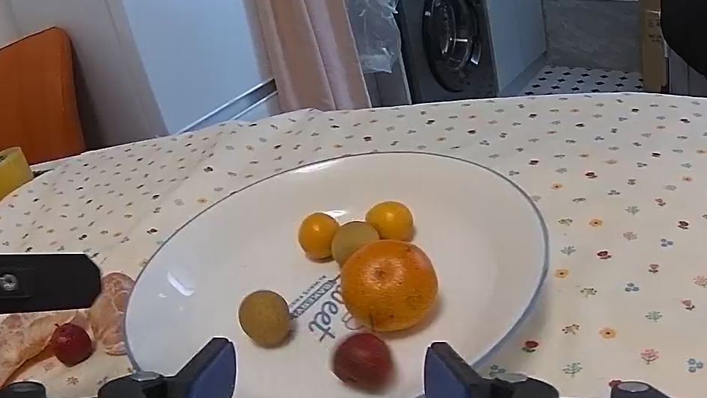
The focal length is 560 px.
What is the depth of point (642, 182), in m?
0.312
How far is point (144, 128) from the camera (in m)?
1.114
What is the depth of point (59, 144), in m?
1.073
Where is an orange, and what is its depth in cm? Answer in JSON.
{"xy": [387, 279], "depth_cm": 24.0}
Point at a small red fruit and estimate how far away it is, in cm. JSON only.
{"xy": [363, 360], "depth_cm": 21.7}
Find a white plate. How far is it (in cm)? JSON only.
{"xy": [479, 228], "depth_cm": 28.2}
